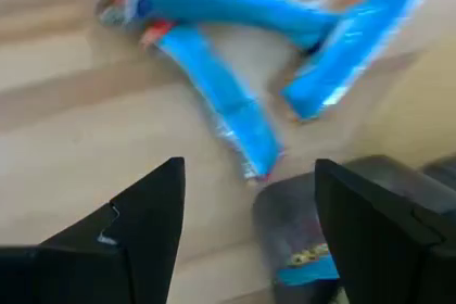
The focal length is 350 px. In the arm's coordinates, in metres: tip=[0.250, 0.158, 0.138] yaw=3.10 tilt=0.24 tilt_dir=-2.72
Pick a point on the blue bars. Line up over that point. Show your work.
Blue bars: at (226, 114)
Going straight down, the gripper lands at: (191, 93)
Gap right in the image ≈ 0.019 m
Gap up in the image ≈ -0.011 m
Image right, in the arm's axes = (cos(yaw), sin(yaw)) = (cos(3.10), sin(3.10)) = (-0.999, 0.042)
Image up, in the arm's axes = (-sin(yaw), cos(yaw)) = (-0.042, -0.999)
Move = gap right × image right + gap up × image up = 0.019 × (-0.999, 0.042) + (-0.011) × (-0.042, -0.999) = (-0.019, 0.012) m
New position = tip + move = (0.250, 0.158) + (-0.019, 0.012) = (0.231, 0.170) m
Distance to move = √((-0.019)² + 0.012²) = 0.022 m
Lined up before moving (within 0.02 m)? 0.022 ≥ 0.02, so no
